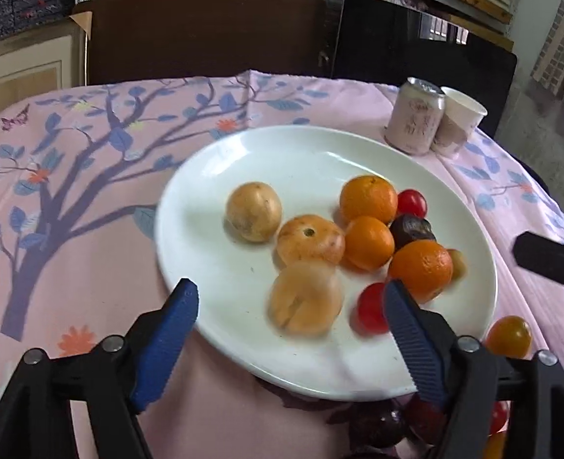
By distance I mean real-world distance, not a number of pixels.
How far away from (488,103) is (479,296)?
4.639 ft

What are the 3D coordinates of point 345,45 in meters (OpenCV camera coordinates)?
(0.216, -0.623, 0.875)

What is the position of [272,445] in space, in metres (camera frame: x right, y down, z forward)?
(-0.006, 0.114, 0.129)

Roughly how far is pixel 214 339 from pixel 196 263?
6.6cm

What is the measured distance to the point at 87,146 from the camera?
272 mm

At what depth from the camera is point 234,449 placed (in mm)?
125

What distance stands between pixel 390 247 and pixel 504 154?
386 mm

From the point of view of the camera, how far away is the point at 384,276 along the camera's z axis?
21.0 cm

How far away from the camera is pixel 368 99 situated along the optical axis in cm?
46.4

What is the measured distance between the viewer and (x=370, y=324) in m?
0.166

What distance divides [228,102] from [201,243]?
24.9 centimetres

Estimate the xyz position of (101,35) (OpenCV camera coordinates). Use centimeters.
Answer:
(-61.1, -62.6, 71.5)

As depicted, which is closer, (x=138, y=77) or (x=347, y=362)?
(x=347, y=362)

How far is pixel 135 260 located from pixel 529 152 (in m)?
1.690

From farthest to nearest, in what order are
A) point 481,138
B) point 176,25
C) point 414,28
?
1. point 414,28
2. point 176,25
3. point 481,138

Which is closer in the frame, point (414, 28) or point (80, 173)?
point (80, 173)

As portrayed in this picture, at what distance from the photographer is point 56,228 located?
7.86 inches

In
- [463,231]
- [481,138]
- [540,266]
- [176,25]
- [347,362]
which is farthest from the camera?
[176,25]

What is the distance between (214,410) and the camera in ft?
0.455

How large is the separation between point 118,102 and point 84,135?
3.52 inches

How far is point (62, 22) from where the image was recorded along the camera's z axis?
61.2cm

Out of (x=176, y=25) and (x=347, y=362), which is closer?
(x=347, y=362)

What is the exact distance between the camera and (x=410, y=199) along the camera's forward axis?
242 millimetres
